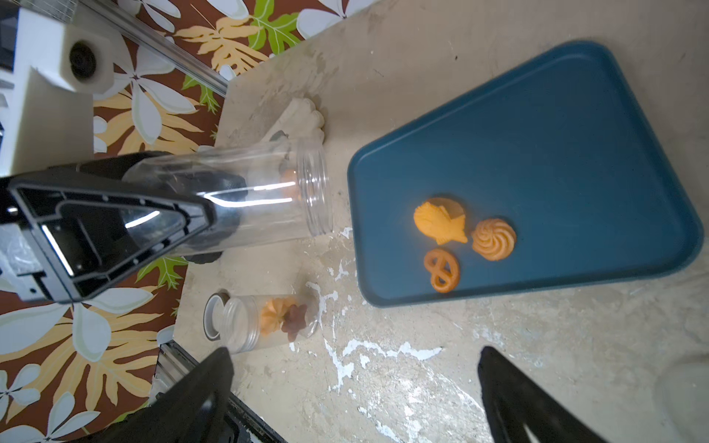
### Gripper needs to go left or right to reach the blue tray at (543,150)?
Right

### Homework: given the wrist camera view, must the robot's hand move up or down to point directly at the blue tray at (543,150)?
Up

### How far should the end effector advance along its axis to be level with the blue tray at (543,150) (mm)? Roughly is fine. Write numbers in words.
One hundred ninety-eight millimetres

